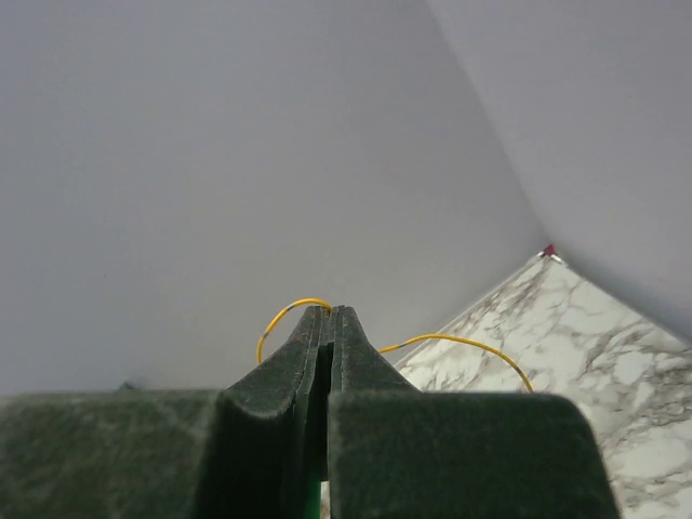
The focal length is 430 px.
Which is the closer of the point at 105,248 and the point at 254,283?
the point at 105,248

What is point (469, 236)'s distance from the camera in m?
0.783

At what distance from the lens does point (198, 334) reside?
28.99 inches

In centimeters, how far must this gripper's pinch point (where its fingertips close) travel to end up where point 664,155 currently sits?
43.4

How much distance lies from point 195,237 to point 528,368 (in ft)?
1.867

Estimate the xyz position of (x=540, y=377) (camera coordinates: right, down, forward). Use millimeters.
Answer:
(299, 181, 659)

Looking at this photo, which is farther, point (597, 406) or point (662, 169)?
point (597, 406)

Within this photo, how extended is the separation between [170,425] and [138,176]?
64.8 cm

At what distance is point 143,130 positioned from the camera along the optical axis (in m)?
0.574

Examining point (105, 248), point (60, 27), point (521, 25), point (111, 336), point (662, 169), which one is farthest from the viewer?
point (111, 336)

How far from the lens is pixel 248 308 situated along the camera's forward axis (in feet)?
2.423

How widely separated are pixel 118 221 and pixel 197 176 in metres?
0.133

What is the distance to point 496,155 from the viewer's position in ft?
2.371

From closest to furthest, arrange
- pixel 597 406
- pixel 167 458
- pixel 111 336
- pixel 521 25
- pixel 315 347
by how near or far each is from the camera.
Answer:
pixel 167 458 < pixel 315 347 < pixel 521 25 < pixel 597 406 < pixel 111 336

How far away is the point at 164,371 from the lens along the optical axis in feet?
2.470

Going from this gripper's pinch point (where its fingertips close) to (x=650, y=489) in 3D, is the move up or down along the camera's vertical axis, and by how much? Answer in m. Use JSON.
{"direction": "down", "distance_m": 0.245}

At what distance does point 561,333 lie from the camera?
2.260 ft

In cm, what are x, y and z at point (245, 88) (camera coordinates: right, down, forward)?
(-14.2, -23.9, 58.2)

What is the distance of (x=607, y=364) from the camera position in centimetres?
61.2

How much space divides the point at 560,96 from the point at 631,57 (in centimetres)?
12.4

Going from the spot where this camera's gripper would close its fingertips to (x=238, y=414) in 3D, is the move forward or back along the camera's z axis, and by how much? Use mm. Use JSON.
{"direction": "back", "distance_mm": 109}

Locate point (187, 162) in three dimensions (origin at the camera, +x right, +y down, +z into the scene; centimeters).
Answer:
(-23.2, -14.2, 60.8)

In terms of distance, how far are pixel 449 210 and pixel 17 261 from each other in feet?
2.225

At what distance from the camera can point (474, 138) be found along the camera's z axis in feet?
2.296

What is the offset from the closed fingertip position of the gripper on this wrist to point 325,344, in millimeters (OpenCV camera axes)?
(0, 1, -44)

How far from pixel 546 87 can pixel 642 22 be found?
0.547ft

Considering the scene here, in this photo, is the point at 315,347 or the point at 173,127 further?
the point at 173,127
